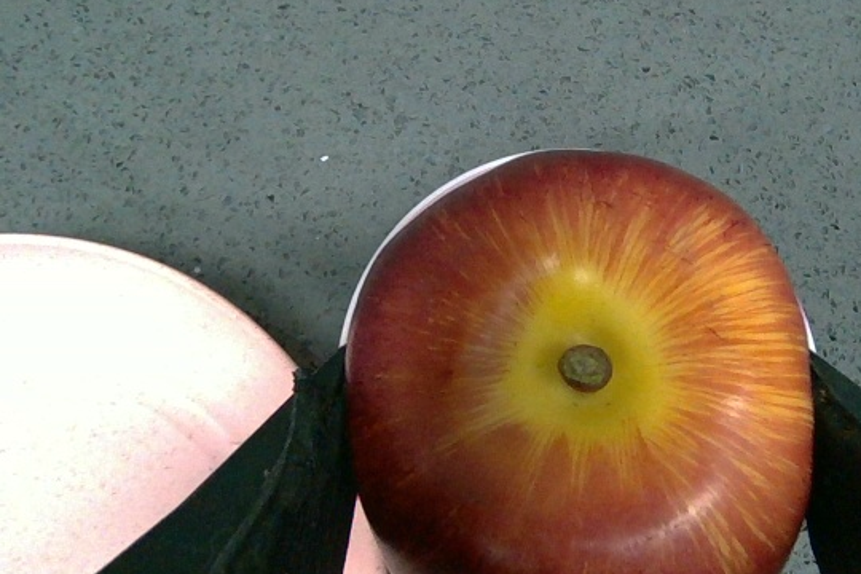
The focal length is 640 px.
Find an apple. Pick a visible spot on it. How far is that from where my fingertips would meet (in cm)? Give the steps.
Where the fingertips would meet: at (574, 370), depth ≈ 10.2 cm
Apple: at (579, 381), depth ≈ 7.9 cm
Ahead = object depth - fingertip depth = 7.9 - 10.2 = -2.3 cm
Right of the fingertips ≈ -0.2 cm
Down from the fingertips ≈ -0.3 cm
Total distance = √(ahead² + right² + down²) = √((-2.3)² + (-0.2)² + (-0.3)²) = 2.3 cm
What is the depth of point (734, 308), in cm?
8.3
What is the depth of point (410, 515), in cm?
7.8
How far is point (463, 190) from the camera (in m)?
0.094
